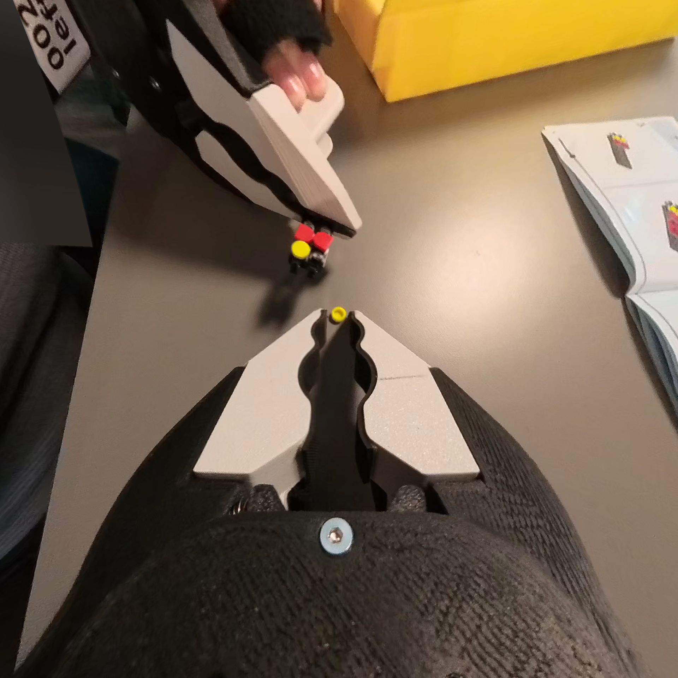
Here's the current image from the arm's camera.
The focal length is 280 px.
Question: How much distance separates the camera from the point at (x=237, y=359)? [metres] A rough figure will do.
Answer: ~0.15 m

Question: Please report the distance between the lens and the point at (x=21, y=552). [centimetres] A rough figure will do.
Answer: ~22 cm

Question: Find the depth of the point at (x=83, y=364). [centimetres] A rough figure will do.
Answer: ~14 cm

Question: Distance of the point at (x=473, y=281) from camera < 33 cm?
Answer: yes

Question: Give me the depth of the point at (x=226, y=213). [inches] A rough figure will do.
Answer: ~7 in

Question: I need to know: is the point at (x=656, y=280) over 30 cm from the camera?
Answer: no

